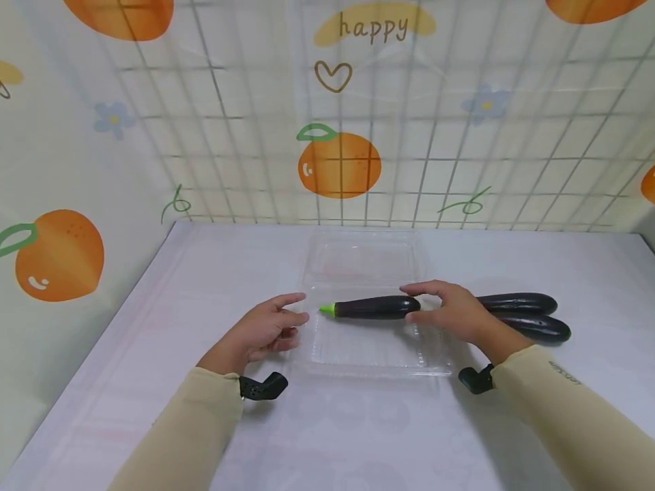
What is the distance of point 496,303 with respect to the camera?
0.556m

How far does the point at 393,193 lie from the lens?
0.675 meters

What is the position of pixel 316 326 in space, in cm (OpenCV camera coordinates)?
(-1.9, 14.8, 55.9)

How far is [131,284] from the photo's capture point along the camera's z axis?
67.3 centimetres

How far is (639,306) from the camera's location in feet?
1.704

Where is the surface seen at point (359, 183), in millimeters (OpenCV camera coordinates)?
(63, -135, 665)

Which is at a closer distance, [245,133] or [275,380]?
[275,380]

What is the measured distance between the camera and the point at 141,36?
49.5 centimetres

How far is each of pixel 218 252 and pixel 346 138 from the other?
374mm

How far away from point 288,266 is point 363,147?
28.8 cm

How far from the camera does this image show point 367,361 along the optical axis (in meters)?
0.513

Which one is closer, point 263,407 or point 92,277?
point 263,407

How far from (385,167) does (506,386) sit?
42.9 centimetres

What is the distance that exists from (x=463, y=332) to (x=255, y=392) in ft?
0.906

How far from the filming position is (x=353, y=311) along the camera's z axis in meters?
0.564

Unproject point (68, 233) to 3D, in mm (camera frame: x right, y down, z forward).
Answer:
(-390, -21, 510)

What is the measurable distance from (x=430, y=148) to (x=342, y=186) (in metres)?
0.184

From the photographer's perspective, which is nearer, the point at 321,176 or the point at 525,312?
the point at 525,312

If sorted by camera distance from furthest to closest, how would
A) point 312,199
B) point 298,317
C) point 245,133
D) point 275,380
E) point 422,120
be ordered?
point 312,199 > point 245,133 > point 422,120 > point 298,317 > point 275,380

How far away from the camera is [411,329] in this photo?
0.550 metres

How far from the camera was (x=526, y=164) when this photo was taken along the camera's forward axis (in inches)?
23.50

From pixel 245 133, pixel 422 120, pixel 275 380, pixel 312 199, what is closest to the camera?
pixel 275 380

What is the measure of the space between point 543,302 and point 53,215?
76.4cm
